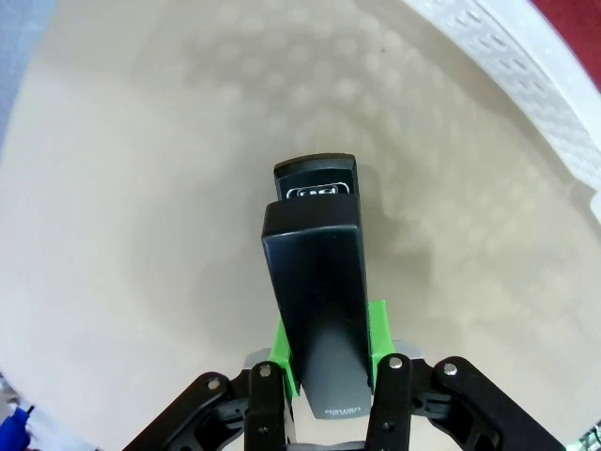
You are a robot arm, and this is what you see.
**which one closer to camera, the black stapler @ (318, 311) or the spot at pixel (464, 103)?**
The black stapler @ (318, 311)

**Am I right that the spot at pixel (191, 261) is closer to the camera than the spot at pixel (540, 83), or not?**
No

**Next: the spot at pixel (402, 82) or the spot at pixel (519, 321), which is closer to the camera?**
The spot at pixel (402, 82)

